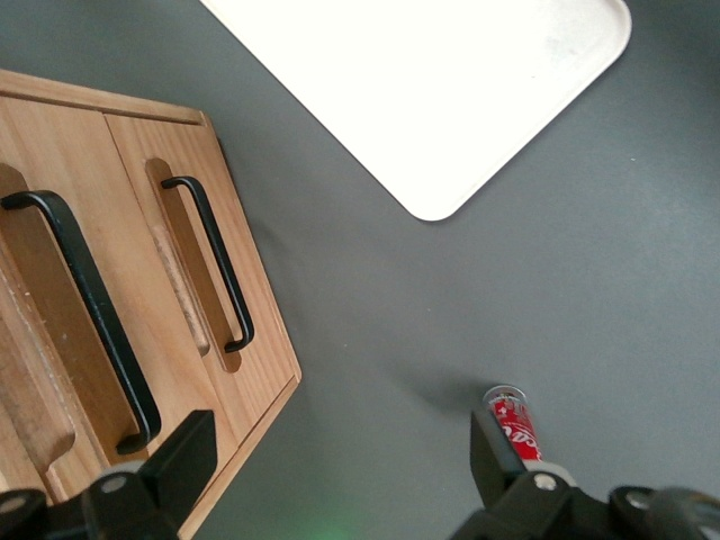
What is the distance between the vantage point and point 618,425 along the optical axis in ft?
1.637

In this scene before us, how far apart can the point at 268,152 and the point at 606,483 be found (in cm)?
56.5

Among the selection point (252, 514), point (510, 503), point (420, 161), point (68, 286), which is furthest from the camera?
point (252, 514)

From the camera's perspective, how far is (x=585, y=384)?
1.621 ft

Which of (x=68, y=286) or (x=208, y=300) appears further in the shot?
(x=208, y=300)

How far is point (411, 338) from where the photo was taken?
0.522 meters

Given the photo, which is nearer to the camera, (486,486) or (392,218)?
(486,486)

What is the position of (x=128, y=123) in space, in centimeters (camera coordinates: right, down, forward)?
(-20.5, -12.8, 37.2)

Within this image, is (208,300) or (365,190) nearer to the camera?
(208,300)

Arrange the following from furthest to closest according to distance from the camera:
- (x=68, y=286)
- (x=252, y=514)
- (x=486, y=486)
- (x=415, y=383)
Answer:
(x=252, y=514)
(x=415, y=383)
(x=68, y=286)
(x=486, y=486)

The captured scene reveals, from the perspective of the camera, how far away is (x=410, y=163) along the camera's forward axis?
0.465m

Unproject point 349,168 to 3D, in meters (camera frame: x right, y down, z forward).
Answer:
(-0.018, -0.114, 0.484)

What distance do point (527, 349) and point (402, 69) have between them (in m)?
0.337

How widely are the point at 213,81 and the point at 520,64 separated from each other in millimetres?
332

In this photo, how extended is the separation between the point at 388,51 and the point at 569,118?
19.4 centimetres

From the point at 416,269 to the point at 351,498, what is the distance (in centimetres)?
34.8

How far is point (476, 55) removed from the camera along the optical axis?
16.81 inches

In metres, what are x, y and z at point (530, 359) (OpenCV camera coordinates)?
(0.191, 0.103, 0.499)

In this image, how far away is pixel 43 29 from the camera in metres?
0.516

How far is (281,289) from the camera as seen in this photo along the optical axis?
0.541 metres

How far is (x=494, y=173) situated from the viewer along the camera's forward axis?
0.454 metres

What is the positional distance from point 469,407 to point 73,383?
1.380ft

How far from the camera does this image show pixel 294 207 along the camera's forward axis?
50.9 centimetres
